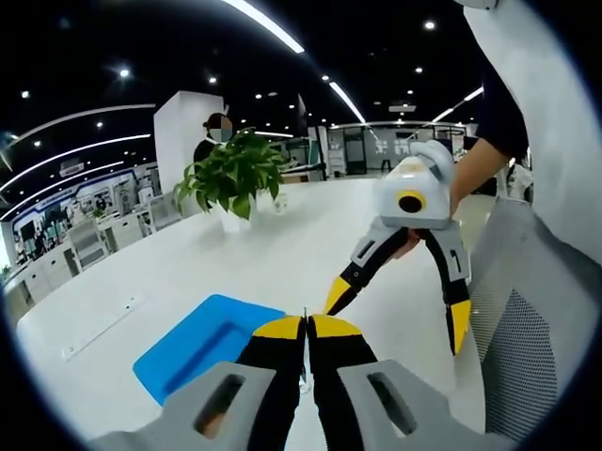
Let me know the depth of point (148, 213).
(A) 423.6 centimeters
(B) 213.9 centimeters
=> B
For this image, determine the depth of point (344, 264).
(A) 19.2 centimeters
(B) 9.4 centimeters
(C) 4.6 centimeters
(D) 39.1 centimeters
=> D
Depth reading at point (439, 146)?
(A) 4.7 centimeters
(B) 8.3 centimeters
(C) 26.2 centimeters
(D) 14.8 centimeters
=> D
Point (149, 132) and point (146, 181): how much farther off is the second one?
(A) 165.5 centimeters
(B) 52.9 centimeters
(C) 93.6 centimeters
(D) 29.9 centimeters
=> C
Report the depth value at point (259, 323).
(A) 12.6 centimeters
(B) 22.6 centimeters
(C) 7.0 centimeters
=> B
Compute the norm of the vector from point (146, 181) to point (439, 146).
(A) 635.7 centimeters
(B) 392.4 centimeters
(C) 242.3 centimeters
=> A
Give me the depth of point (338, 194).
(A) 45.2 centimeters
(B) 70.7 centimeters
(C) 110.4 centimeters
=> C
